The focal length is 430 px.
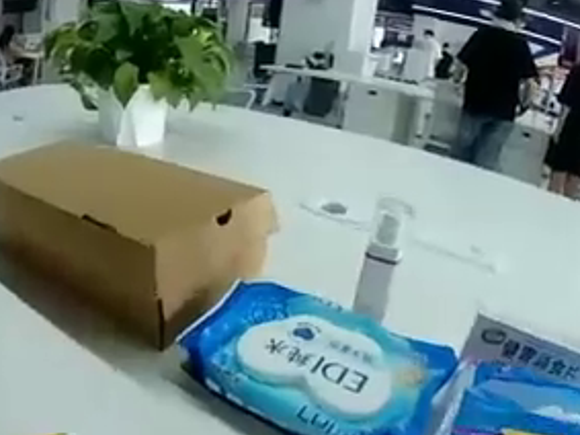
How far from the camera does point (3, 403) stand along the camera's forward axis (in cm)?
23.1

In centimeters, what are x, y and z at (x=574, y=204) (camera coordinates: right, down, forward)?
(71.8, -4.8, 92.1)

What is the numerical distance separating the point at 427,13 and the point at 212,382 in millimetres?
6555

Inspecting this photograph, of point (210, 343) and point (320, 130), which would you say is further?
point (320, 130)

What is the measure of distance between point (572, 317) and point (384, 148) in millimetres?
712

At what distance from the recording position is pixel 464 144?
2.768 m

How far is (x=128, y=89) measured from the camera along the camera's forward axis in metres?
0.673

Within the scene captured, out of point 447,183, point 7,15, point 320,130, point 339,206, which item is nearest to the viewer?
point 339,206

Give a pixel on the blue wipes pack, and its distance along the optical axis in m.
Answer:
(316, 370), 0.272 m

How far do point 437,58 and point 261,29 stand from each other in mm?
2461

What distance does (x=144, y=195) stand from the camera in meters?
0.354

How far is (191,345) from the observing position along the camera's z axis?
0.916 ft

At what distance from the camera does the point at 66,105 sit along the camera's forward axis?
122.5 centimetres

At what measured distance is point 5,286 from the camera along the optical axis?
0.353 m

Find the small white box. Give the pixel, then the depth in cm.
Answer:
(529, 351), 28.5 cm

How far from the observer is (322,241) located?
53.2cm

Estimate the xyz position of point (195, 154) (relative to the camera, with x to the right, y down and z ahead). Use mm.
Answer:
(-180, -121, 810)

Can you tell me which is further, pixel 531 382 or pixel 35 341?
pixel 35 341

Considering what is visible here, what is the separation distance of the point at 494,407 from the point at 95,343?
29.3 centimetres
